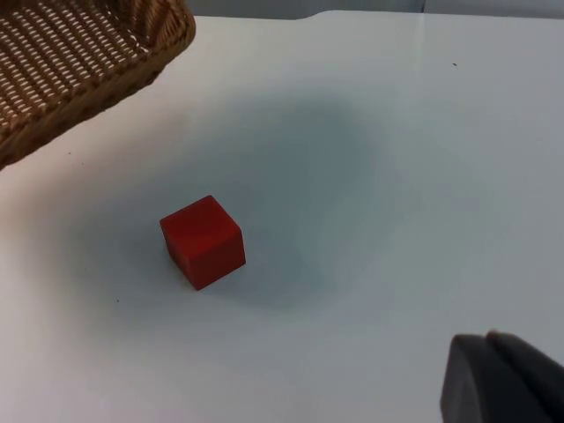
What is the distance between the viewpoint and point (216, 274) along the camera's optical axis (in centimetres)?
44.9

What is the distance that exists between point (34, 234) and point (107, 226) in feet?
0.21

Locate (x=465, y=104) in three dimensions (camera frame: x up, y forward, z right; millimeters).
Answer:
(137, 603, 206)

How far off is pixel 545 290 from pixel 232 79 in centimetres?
40.3

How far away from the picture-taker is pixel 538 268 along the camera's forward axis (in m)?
0.46

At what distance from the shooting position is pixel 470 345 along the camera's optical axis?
4.36 inches

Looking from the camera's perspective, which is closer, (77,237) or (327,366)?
(327,366)

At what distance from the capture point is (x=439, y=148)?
0.56 metres

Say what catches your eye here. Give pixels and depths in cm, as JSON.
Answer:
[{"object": "cube", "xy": [204, 241], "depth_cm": 42.2}]

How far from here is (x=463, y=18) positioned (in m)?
0.72

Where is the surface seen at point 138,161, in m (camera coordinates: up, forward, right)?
(0.067, 0.549, -0.145)

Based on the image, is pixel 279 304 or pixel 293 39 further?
pixel 293 39

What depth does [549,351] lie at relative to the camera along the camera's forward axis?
0.41 metres

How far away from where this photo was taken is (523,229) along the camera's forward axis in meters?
0.49

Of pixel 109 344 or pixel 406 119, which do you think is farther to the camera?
pixel 406 119

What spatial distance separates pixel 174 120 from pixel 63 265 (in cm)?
20.7

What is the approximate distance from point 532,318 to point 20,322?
407mm

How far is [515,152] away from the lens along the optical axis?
55.3 cm
